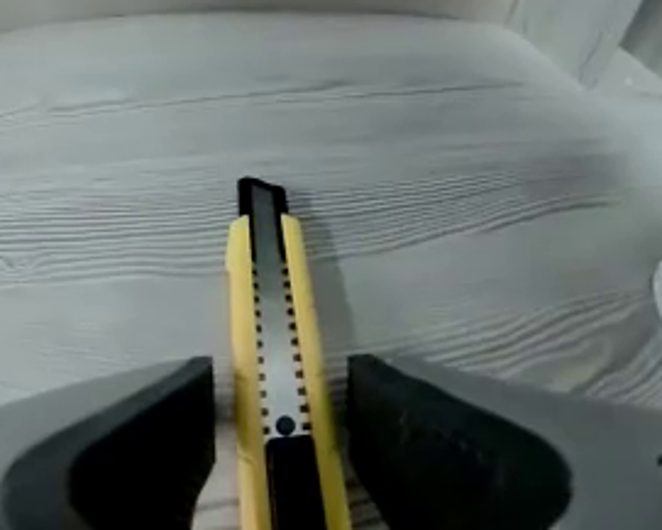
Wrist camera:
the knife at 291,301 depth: 4.6 in.
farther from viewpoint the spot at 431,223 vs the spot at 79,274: The spot at 431,223.
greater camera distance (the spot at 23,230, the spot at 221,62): The spot at 221,62.
